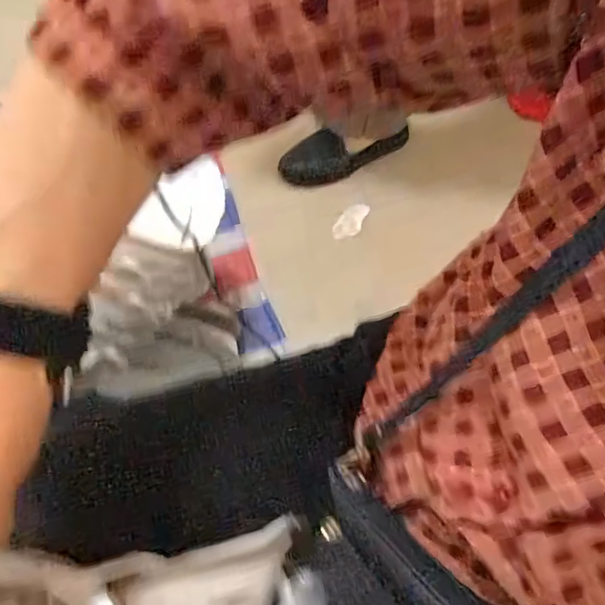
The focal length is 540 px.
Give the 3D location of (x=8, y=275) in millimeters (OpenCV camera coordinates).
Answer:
(-107, -10, 195)

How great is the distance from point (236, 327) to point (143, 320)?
19.2 cm

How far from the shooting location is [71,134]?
7.69 inches

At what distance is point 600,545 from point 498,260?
0.425 feet

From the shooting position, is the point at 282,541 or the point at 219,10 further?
the point at 282,541

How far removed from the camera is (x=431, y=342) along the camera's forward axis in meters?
0.345

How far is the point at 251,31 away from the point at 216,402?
0.290 meters

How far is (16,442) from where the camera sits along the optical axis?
8.03 inches

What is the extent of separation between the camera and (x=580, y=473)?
23.6 centimetres

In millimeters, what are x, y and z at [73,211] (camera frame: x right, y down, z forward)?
(-87, -35, 204)

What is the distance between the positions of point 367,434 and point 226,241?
61.0cm

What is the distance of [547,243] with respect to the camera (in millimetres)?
238

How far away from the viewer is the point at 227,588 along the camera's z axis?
325 mm

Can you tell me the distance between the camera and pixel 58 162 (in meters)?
0.195

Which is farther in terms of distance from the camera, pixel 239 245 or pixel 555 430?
pixel 239 245

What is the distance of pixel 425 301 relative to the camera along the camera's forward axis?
402mm

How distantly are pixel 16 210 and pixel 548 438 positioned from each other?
240 millimetres

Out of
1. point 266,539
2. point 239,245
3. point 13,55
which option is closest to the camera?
point 266,539

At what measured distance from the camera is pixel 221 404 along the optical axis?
1.375 feet

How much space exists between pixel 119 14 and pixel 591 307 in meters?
0.221

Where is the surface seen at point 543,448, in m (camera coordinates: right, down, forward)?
(0.109, 0.066, 0.245)

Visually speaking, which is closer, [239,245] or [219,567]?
[219,567]

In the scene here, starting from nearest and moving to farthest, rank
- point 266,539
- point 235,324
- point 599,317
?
1. point 599,317
2. point 266,539
3. point 235,324
